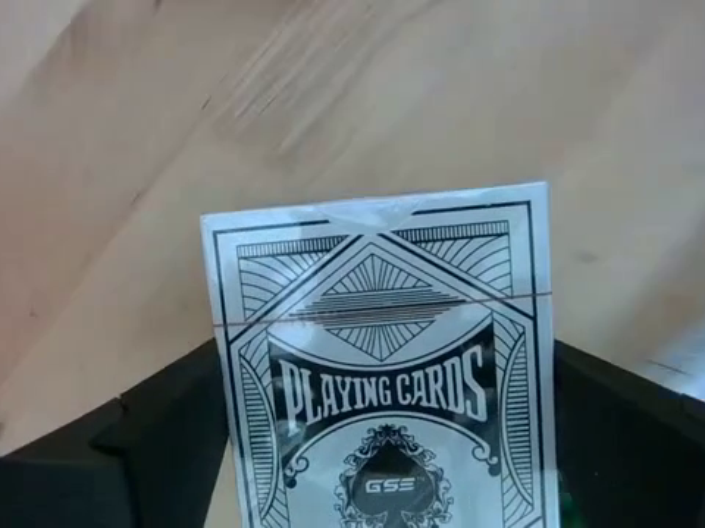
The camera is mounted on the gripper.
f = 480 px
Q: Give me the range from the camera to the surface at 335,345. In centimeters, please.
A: 9.1 centimeters
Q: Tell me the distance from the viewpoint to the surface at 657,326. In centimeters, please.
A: 15.4 centimeters
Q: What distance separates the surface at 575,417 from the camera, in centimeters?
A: 8.7 centimeters
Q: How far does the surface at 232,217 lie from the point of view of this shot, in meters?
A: 0.089 meters
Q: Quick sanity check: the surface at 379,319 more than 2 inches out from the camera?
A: yep
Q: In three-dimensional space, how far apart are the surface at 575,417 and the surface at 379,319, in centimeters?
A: 3.9 centimeters
